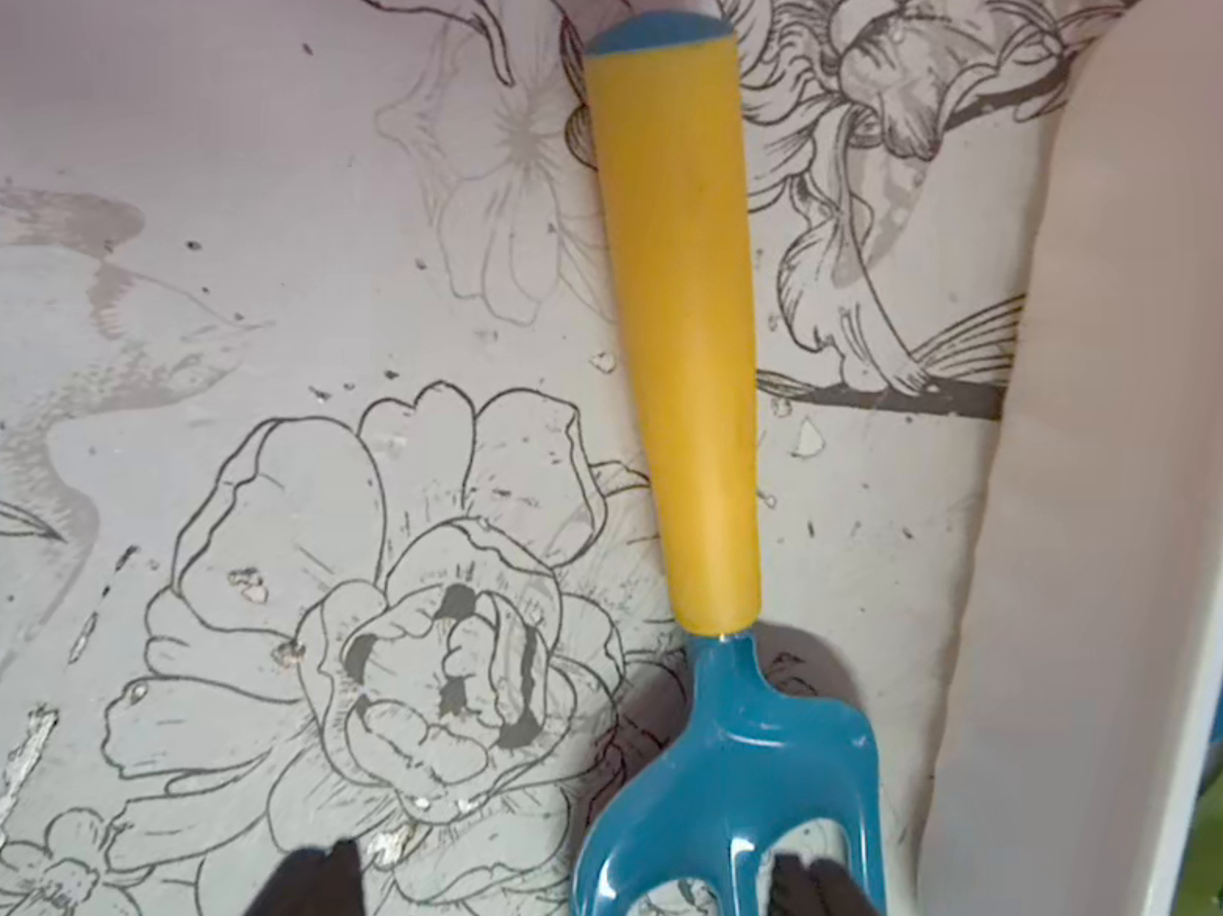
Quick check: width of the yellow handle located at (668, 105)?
I'd estimate 2.2 centimetres.
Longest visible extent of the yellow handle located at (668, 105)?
Looks like 10.3 centimetres.
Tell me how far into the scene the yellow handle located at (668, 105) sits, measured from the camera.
About 16.5 centimetres from the camera.
